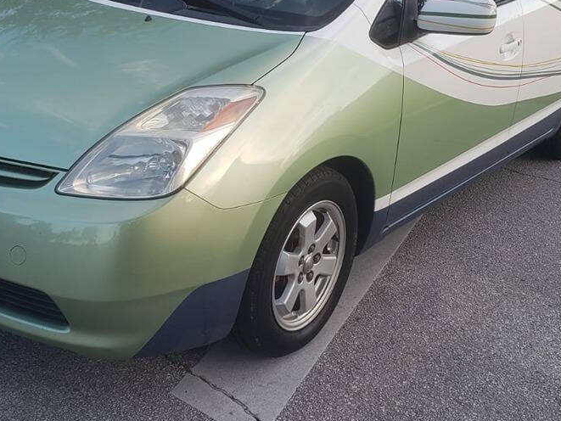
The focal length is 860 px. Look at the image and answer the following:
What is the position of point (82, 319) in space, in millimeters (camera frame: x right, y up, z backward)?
(-568, -312, -2455)

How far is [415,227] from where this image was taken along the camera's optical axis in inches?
175

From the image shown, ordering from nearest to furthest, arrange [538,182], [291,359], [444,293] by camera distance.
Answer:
[291,359] → [444,293] → [538,182]

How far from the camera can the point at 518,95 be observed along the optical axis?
167 inches

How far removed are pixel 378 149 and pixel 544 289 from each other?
1.27 m

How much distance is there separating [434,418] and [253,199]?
1.01 m

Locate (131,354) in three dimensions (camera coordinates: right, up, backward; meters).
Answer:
(-0.44, -0.43, -2.57)

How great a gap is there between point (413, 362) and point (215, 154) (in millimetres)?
1241

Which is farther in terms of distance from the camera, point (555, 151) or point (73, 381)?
point (555, 151)

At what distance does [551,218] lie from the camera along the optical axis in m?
4.73

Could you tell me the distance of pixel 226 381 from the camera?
301 cm

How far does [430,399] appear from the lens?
3.06m

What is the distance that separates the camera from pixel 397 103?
322 cm

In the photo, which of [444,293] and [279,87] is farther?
[444,293]

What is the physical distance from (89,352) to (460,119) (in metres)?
1.98

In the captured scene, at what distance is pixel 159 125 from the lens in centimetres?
255

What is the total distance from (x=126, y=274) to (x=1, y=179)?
1.57 feet

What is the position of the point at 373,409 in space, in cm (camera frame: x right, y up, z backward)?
(31, -66, -297)

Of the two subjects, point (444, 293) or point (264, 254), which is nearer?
point (264, 254)

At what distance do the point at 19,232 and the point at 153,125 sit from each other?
0.50 metres

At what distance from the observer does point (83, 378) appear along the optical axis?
292cm

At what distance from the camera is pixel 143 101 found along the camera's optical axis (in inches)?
102

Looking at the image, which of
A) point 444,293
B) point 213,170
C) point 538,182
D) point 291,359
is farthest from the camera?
point 538,182
